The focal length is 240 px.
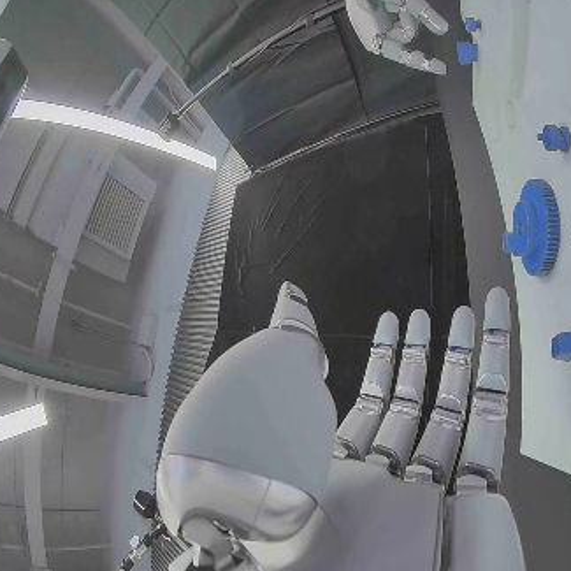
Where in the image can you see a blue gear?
[534, 224]

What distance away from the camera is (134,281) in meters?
2.15

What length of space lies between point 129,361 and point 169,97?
232.7cm

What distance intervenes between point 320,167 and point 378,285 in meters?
0.66

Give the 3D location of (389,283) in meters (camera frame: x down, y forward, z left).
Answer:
(-0.011, 0.813, -0.371)

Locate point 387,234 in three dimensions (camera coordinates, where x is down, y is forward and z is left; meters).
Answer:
(-0.165, 0.865, -0.387)

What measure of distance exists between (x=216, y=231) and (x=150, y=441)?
158.7 centimetres

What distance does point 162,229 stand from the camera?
221.1cm

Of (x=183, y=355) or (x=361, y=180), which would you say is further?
(x=183, y=355)

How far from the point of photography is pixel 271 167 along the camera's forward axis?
5.132 ft

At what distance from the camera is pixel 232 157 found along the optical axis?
2.04 metres

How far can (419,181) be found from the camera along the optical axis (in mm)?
809

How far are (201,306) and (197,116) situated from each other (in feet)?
5.89

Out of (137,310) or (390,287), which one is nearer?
(390,287)

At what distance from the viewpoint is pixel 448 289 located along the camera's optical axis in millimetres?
647

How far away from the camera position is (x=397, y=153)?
0.92 meters

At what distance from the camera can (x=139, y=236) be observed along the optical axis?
2147 millimetres
